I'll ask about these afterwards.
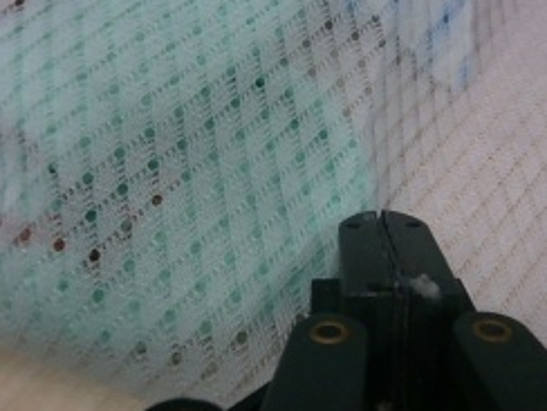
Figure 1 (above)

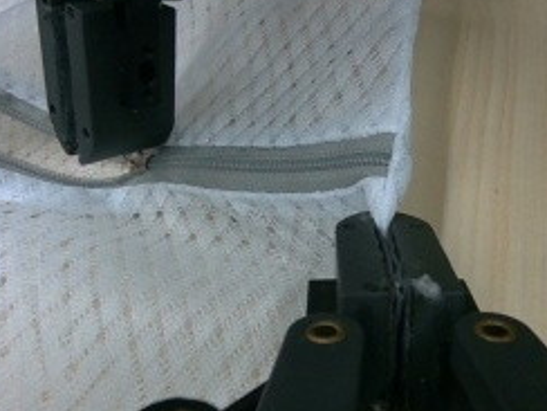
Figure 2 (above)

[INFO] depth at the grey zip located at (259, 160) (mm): 138
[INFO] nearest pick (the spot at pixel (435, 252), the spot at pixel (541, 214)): spot at pixel (435, 252)
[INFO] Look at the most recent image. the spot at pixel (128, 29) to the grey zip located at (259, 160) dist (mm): 46
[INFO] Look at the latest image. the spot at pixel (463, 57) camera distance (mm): 153
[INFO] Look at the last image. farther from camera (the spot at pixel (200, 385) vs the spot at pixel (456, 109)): spot at pixel (456, 109)
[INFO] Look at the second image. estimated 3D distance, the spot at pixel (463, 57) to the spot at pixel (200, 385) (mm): 125
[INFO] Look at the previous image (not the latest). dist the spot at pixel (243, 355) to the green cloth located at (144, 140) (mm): 70
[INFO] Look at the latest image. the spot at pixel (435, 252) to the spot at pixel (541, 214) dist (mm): 63
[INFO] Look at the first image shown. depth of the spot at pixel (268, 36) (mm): 154
